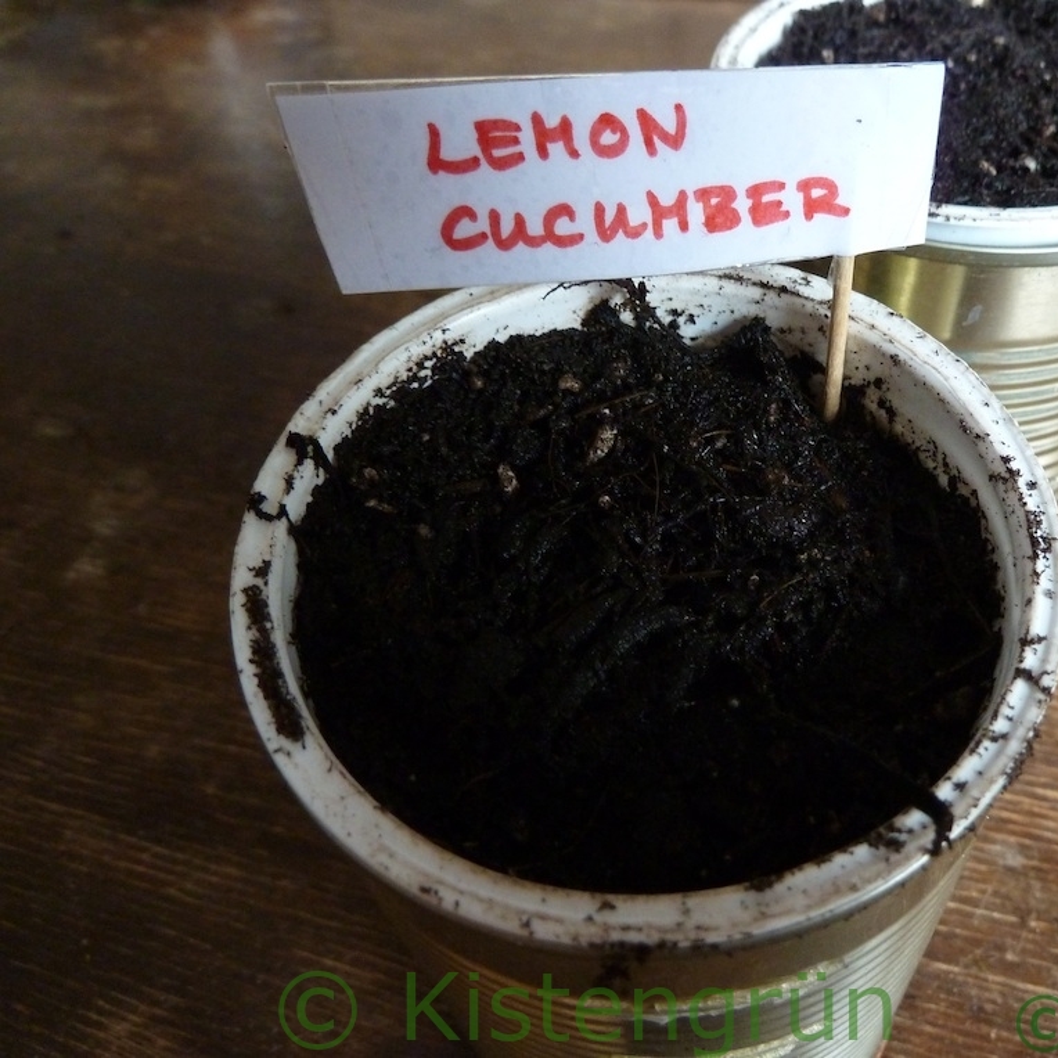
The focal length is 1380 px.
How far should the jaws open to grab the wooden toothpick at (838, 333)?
~0.2 centimetres

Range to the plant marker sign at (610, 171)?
~11.0 centimetres

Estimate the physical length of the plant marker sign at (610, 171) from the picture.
~5.0 centimetres

